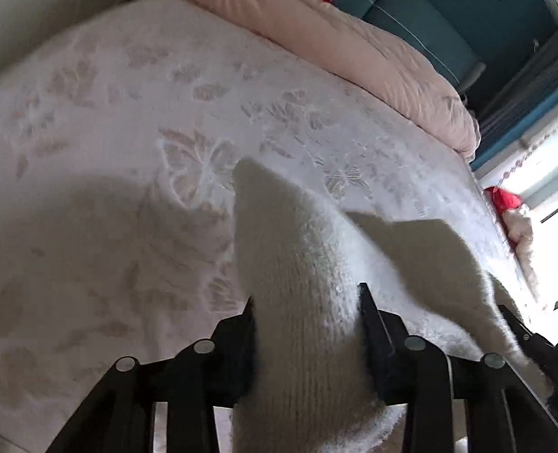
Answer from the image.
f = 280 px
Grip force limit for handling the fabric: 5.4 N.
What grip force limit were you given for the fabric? 5.4 N
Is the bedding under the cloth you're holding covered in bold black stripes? No, it has a faint floral-looking pattern.
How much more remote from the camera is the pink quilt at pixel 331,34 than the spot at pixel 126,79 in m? 0.407 m
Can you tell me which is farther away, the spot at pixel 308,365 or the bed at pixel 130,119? the bed at pixel 130,119
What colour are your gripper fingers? Black
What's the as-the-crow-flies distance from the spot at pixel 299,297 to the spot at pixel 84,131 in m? 0.319 m
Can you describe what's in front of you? My black gripper fingers are at a pale, soft piece of fabric that is bunched up and raised in folds. Behind it is a light, pinkish patterned bedcover with a thick rolled edge. Some dark blue-green material and a small red item are visible toward the upper right.
